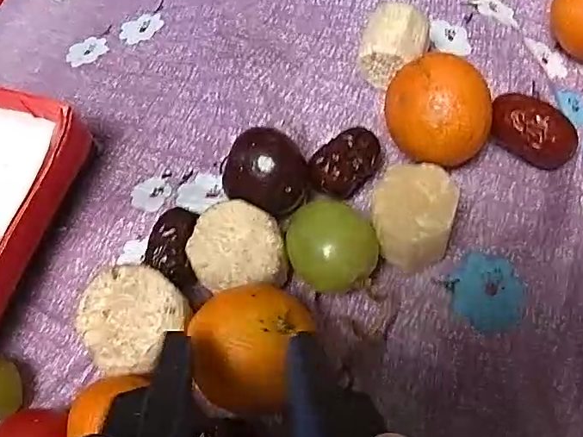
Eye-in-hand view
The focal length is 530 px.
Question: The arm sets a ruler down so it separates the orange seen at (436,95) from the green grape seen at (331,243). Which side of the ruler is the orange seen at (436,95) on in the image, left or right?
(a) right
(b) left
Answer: a

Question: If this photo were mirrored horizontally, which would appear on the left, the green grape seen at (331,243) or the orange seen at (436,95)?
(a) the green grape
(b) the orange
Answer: b

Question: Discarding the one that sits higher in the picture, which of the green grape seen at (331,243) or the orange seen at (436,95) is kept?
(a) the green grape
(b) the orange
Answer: a

